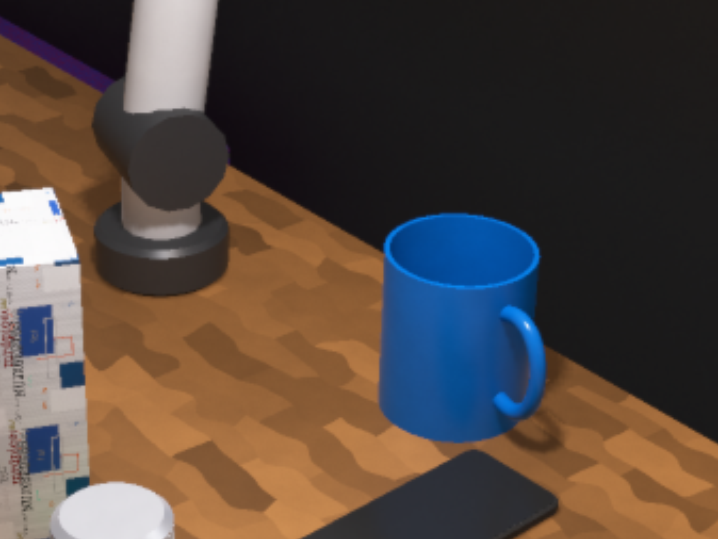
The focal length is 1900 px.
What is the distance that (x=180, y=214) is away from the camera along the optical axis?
1.251m

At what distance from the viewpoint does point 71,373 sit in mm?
932

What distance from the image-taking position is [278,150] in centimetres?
181.1

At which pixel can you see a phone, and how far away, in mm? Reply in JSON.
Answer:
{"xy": [422, 531], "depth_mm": 1032}

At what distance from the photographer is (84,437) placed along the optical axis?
95.2cm

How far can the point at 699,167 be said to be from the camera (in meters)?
1.406

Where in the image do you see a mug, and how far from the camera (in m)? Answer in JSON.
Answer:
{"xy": [459, 331], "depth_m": 1.084}
